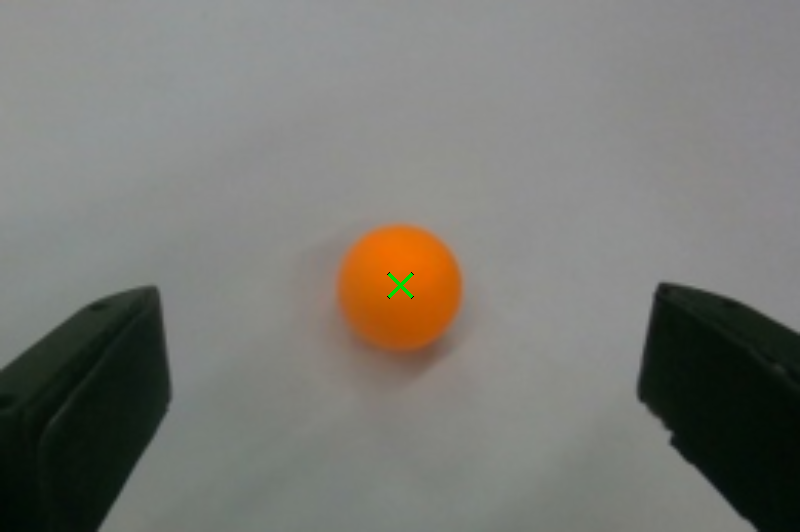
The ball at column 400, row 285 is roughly 4 centimetres across.
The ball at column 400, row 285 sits 16 centimetres from the camera.
